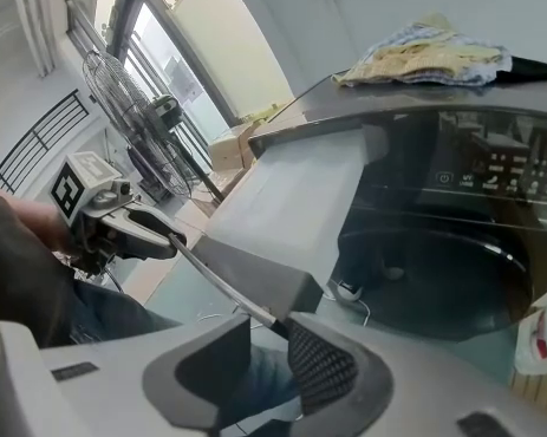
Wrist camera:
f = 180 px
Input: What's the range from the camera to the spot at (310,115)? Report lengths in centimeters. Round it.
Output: 24 cm
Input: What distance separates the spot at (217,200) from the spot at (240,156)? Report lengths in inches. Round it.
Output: 18 in
